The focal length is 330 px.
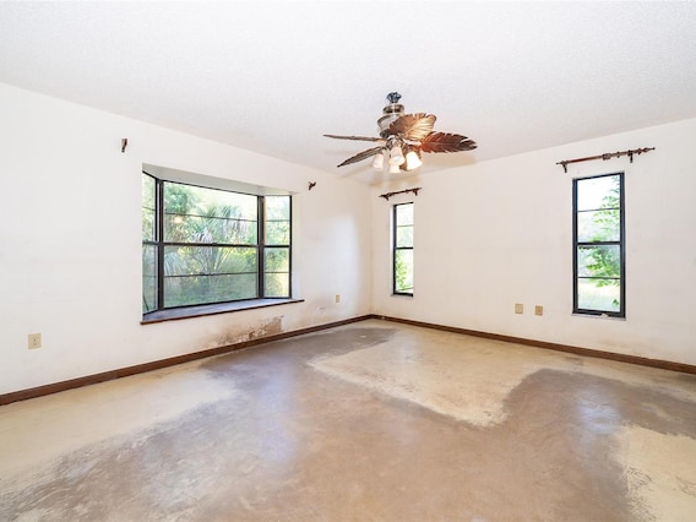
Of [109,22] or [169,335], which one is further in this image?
[169,335]

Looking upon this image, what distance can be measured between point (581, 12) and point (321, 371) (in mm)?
3307

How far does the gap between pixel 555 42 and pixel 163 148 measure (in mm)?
3559

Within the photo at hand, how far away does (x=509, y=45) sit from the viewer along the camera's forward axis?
212 cm

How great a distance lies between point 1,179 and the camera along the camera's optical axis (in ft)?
8.44

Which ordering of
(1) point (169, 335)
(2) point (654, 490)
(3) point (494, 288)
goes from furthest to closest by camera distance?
(3) point (494, 288) → (1) point (169, 335) → (2) point (654, 490)

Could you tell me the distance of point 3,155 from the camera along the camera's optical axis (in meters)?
2.58

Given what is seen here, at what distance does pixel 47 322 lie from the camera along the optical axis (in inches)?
109

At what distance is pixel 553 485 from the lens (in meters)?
1.67

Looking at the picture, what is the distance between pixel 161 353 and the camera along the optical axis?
136 inches

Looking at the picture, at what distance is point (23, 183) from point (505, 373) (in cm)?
462

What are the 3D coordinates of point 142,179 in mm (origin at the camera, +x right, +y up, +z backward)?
(-2136, 847, -3389)

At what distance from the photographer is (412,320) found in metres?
5.53

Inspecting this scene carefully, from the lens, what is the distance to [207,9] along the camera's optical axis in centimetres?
182

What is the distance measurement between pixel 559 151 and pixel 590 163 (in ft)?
1.21

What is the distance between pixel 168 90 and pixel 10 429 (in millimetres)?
2710

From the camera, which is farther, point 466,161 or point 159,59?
point 466,161

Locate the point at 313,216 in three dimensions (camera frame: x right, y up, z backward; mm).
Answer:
(-541, 691, -5063)

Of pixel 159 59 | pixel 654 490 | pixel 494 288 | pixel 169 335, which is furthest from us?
pixel 494 288

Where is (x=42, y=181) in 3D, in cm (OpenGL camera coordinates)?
(-258, 67, -275)

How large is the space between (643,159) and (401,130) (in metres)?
3.03

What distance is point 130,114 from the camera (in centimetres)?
314

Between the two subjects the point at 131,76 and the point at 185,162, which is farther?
the point at 185,162
